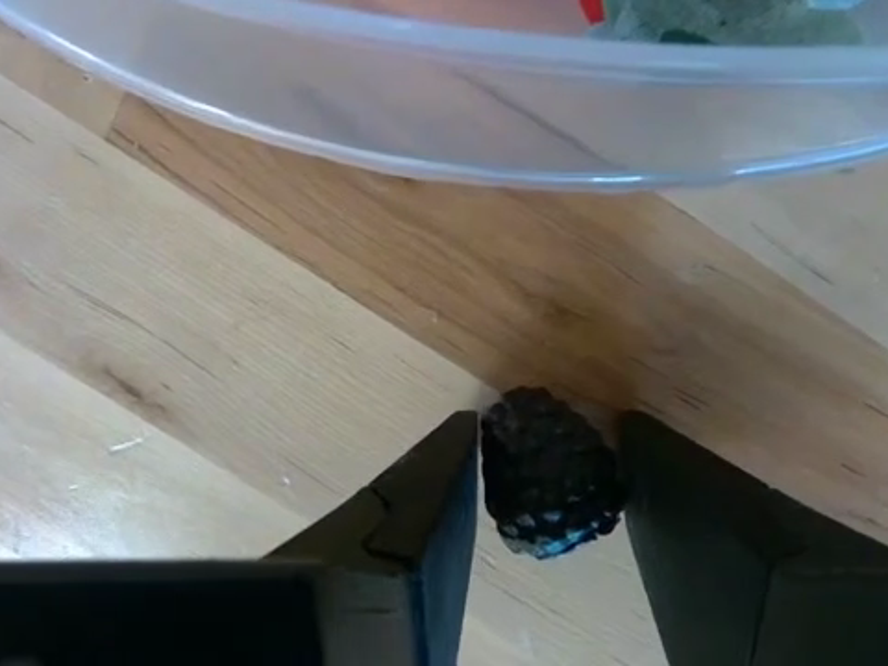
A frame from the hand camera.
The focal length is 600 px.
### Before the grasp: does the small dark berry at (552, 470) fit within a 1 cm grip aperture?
no

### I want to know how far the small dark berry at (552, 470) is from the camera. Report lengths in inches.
3.5

